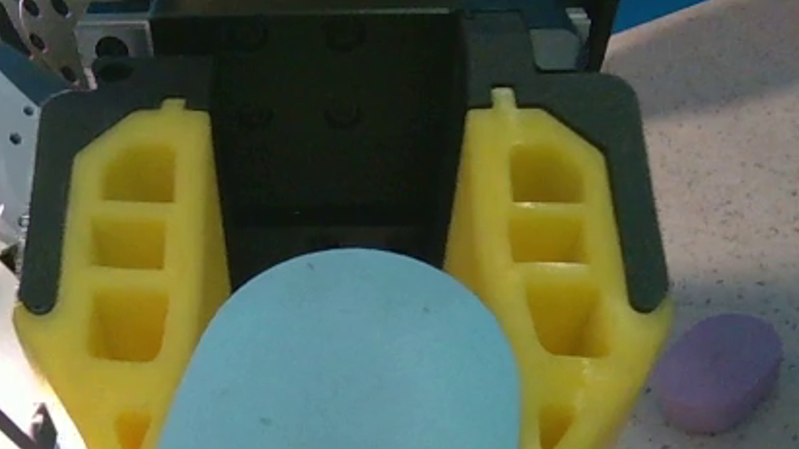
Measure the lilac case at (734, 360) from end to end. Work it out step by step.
Real span ≈ 6.1 cm
Edges: (661, 414), (775, 332)
Span in pixels = √((775 - 661)² + (414 - 332)²) = 140 px
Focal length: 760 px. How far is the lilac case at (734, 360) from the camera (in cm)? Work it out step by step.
Distance from the camera = focal length · real span / span in pixels = 760 · 6.1 / 140 = 33.1 cm
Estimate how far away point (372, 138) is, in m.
0.14
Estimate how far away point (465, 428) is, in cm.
8.4
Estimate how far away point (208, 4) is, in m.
0.13
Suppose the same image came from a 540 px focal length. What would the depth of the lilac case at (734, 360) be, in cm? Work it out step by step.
Distance from the camera = focal length · real span / span in pixels = 540 · 6.1 / 140 = 23.5 cm
